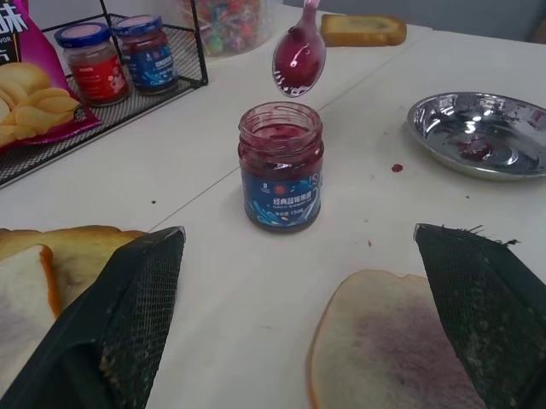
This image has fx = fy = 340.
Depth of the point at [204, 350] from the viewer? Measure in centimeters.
I'd say 19.1 centimeters.
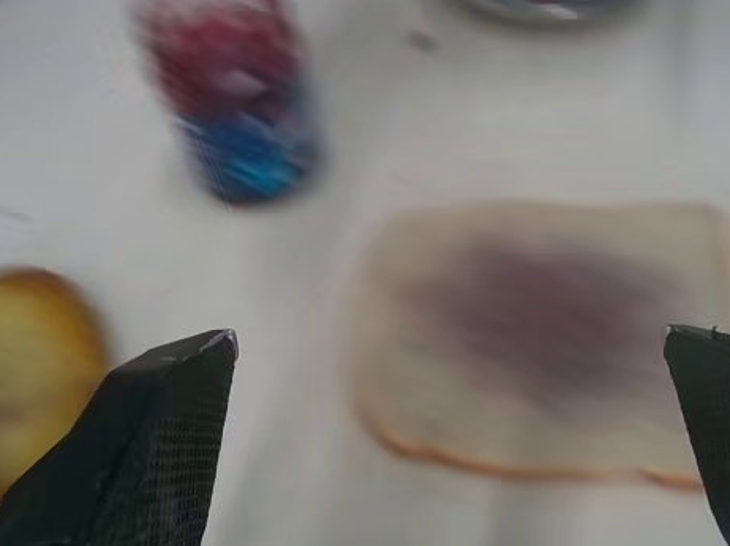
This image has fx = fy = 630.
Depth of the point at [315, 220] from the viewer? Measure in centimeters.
I'd say 26.4 centimeters.
